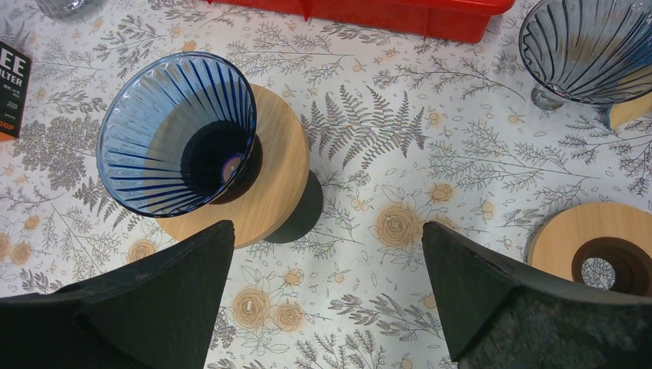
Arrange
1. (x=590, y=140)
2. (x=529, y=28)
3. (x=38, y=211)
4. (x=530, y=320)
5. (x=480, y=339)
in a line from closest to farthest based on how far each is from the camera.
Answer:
(x=530, y=320)
(x=480, y=339)
(x=529, y=28)
(x=590, y=140)
(x=38, y=211)

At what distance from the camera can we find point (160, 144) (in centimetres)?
21.3

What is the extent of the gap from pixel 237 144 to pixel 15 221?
39.7cm

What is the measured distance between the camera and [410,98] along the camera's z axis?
1.197 ft

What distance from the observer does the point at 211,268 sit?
0.401 feet

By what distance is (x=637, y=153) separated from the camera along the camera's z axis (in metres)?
0.31

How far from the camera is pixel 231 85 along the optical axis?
0.19 m

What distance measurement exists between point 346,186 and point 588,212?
21.7cm

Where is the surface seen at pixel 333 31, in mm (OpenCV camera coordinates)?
(5, -192, 406)

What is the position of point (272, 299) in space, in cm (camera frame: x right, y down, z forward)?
(-5.8, 11.4, 34.0)

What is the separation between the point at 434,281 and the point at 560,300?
0.08 meters

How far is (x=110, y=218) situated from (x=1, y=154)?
21.7 centimetres

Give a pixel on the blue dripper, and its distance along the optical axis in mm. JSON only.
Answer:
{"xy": [181, 131], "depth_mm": 223}

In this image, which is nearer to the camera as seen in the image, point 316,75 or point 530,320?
point 530,320

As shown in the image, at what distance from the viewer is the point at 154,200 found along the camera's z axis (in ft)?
0.61

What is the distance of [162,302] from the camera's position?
0.09m

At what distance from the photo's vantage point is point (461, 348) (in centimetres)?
10.6

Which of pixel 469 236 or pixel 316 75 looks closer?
pixel 469 236
